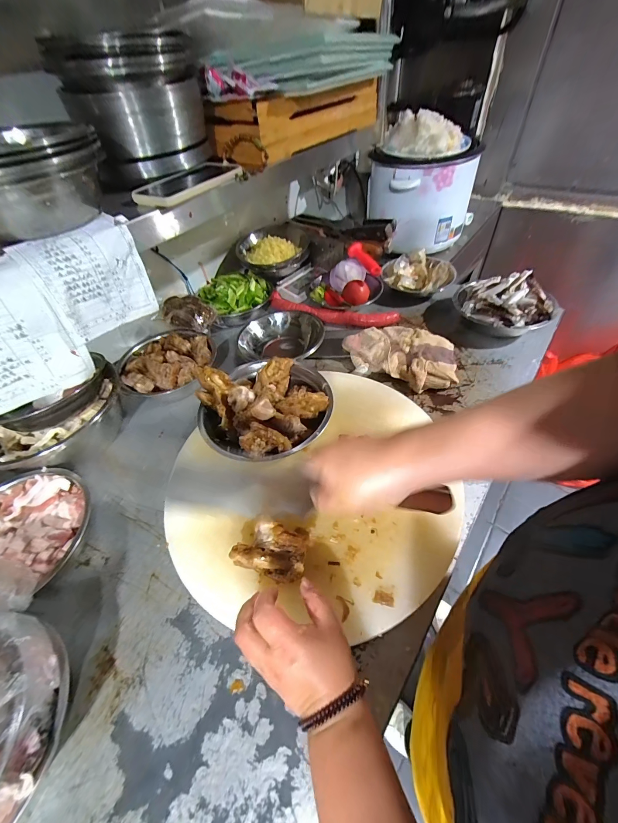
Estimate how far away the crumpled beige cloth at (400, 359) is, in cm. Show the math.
Endpoints: (343, 340), (458, 380)
Physical size: about 24.9 cm
Size in the image = sqrt((458 - 343)^2 + (380 - 340)^2) = 122 px
Focal length: about 320 px
Distance from the camera = focal length * physical size / size in the image = 320 * 24.9 / 122 = 65.3 cm
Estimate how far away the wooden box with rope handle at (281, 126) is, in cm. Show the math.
Endpoints: (210, 140), (376, 117)
Physical size: about 32.8 cm
Size in the image = sqrt((376 - 210)^2 + (140 - 117)^2) = 168 px
Distance from the camera = focal length * physical size / size in the image = 320 * 32.8 / 168 = 62.5 cm
